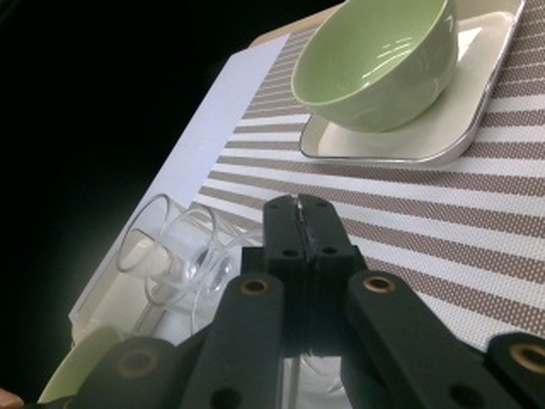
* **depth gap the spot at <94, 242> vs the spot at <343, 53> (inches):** 36.0
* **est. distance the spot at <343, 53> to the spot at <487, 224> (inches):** 7.2
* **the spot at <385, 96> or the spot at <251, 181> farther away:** spot at <251, 181>
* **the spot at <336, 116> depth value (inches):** 10.0
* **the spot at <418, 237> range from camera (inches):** 8.9
